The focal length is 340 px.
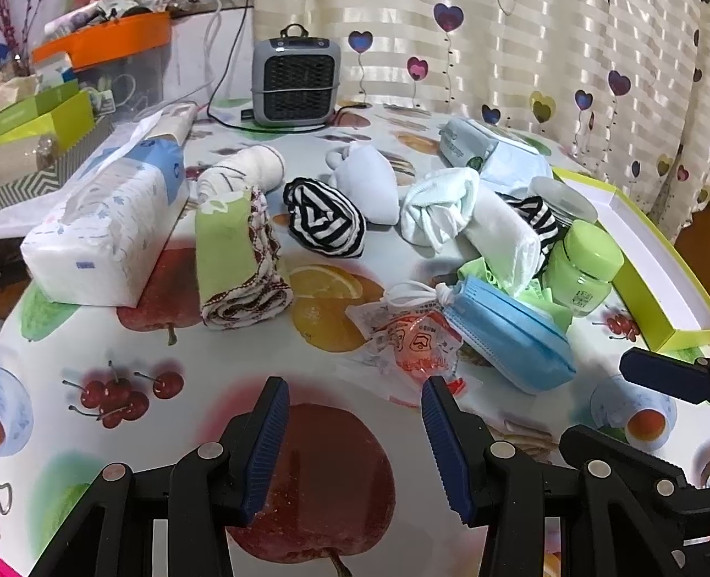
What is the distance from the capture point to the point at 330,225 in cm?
23.4

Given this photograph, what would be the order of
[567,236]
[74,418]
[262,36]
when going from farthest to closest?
[262,36]
[567,236]
[74,418]

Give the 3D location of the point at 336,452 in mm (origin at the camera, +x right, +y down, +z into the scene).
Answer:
(-9, 78, 148)

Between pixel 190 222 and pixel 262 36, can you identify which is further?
pixel 262 36

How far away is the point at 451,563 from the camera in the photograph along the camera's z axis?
0.365 feet

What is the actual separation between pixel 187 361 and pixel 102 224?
0.316 feet

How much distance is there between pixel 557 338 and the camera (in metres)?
0.16

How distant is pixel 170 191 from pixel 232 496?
0.24m

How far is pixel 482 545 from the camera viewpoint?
11.7cm

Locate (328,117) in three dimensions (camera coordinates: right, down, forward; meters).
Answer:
(-0.039, -0.247, 0.447)

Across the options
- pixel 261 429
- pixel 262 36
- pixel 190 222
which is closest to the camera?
pixel 261 429

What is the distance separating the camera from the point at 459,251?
269mm

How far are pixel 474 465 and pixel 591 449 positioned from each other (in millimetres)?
60

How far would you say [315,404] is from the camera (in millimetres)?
165

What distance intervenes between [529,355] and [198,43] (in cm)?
78.6

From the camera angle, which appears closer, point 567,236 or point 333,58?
point 567,236

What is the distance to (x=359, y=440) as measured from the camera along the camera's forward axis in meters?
0.15

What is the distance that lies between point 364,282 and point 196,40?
2.251 feet

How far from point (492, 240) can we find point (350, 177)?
0.12m

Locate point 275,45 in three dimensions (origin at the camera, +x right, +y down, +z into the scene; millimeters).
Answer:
(-100, -307, 340)

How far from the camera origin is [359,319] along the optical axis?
0.19m

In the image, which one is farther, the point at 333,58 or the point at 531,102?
the point at 531,102

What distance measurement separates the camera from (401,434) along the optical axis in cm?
15.8
